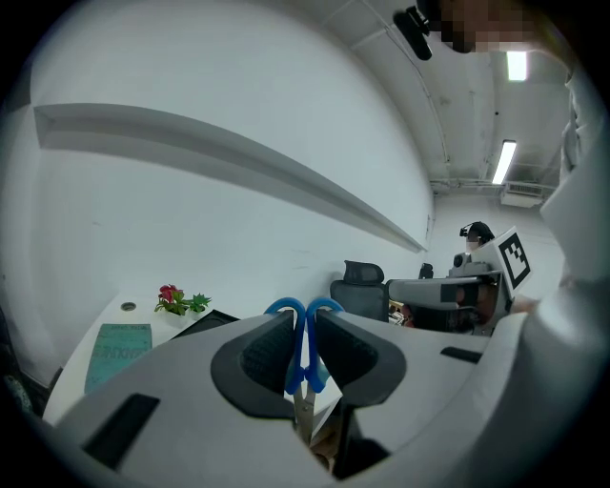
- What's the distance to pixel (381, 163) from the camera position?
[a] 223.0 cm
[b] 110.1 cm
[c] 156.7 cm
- b
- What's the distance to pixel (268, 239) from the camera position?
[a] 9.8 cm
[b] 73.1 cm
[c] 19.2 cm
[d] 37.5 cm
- b
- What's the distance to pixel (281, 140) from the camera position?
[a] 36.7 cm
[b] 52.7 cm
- b
